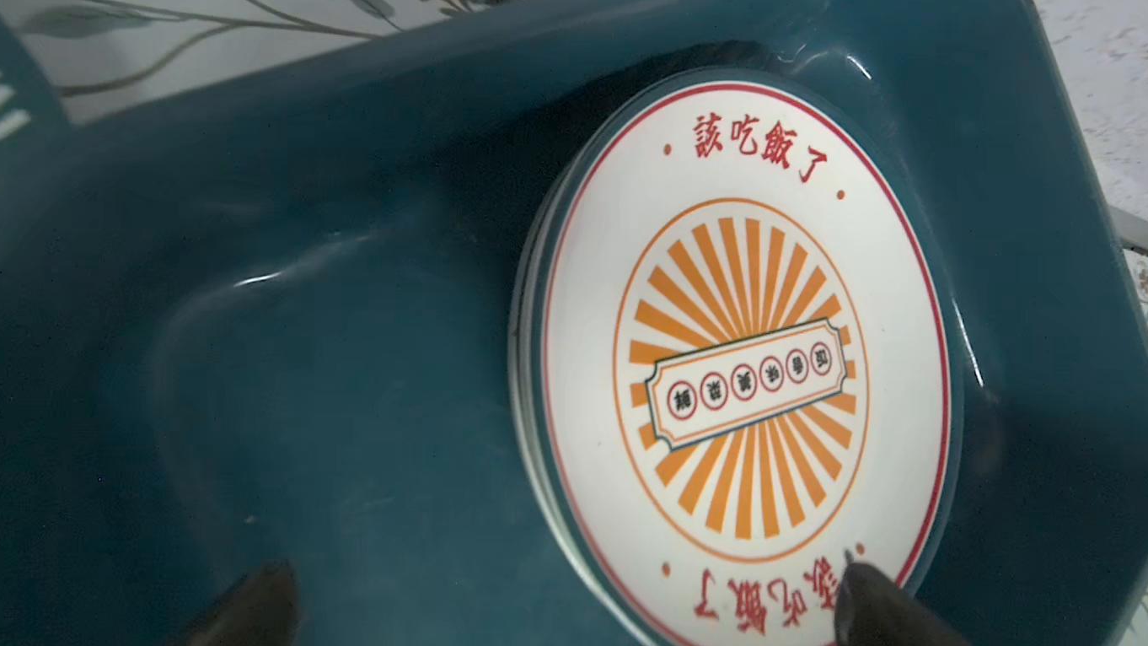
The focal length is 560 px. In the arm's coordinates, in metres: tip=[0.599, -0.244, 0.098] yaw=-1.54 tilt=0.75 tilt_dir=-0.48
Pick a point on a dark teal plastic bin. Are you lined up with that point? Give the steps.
Dark teal plastic bin: at (327, 384)
Where the gripper would land if lowered vertically: (439, 497)
Error right in the image ≈ -0.034 m
Error up in the image ≈ 0.032 m
Image right, in the arm's axes = (cos(yaw), sin(yaw)) = (cos(-1.54), sin(-1.54)) = (0.031, -1.000)
Image up, in the arm's axes = (-sin(yaw), cos(yaw)) = (1.000, 0.031)
Move = error right × image right + error up × image up = -0.034 × (0.031, -1.000) + 0.032 × (1.000, 0.031) = (0.031, 0.035) m
New position = tip + move = (0.599, -0.244) + (0.031, 0.035) = (0.630, -0.209) m
Length of the move = √(0.031² + 0.035²) = 0.047 m
Lined up (within 0.02 m)? 0.047 ≥ 0.02, so no
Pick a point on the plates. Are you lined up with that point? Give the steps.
Plates: at (738, 374)
Where the gripper would land if lowered vertically: (439, 497)
Error right in the image ≈ 0.093 m
Error up in the image ≈ 0.034 m
Image right, in the arm's axes = (cos(yaw), sin(yaw)) = (cos(-1.54), sin(-1.54)) = (0.031, -1.000)
Image up, in the arm's axes = (-sin(yaw), cos(yaw)) = (1.000, 0.031)
Move = error right × image right + error up × image up = 0.093 × (0.031, -1.000) + 0.034 × (1.000, 0.031) = (0.037, -0.092) m
New position = tip + move = (0.599, -0.244) + (0.037, -0.092) = (0.636, -0.336) m
Length of the move = √(0.037² + (-0.092)²) = 0.099 m
Lined up (within 0.02 m)? 0.099 ≥ 0.02, so no
